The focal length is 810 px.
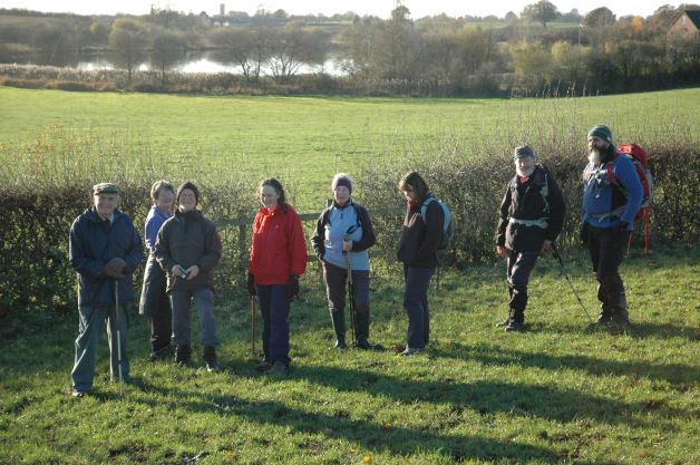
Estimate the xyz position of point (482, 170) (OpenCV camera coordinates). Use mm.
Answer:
(2020, -955, 12422)

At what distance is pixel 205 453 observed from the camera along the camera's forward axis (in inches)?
225

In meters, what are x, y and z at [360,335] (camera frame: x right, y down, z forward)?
(0.11, 1.05, 8.34)

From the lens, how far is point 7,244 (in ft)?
30.7

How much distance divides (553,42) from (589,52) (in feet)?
78.9

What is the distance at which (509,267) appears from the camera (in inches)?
350

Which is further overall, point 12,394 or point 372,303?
point 372,303

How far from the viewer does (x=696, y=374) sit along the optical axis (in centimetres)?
695

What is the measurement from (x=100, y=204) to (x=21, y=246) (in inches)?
118

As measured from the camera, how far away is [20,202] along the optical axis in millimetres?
9398

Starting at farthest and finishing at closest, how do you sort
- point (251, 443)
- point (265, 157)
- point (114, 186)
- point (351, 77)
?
1. point (351, 77)
2. point (265, 157)
3. point (114, 186)
4. point (251, 443)

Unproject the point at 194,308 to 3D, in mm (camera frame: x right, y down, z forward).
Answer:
(-1967, 959, 10273)

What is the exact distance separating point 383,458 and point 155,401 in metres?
2.29

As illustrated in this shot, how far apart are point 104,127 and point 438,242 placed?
98.3 ft

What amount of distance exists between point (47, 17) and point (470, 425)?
7269cm

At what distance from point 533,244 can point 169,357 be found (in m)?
3.93

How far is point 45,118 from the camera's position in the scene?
37812 millimetres

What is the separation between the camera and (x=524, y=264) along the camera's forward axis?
28.2ft

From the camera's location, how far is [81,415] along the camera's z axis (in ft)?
21.7

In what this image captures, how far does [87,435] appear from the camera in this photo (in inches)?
242

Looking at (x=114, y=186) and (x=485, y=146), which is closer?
(x=114, y=186)

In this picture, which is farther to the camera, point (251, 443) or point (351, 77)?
point (351, 77)

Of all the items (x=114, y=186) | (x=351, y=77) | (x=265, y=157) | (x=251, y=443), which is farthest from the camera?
(x=351, y=77)
